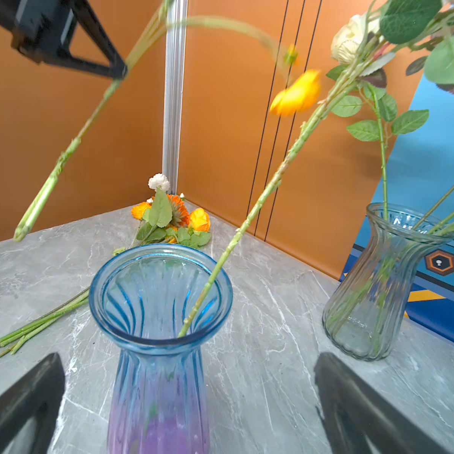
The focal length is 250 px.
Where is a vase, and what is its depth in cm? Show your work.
Location: (365, 306)
Edge pixels: (339, 348), (417, 212)
Size in pixels = sqrt((417 - 339)^2 + (348 - 212)^2) = 157 px
Physical size ≈ 23.0 cm
Distance from the camera = focal length * physical size / size in pixels = 250 * 23.0 / 157 = 36.6 cm
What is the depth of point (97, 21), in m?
0.25
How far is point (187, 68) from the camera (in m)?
0.79
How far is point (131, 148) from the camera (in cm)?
81.8
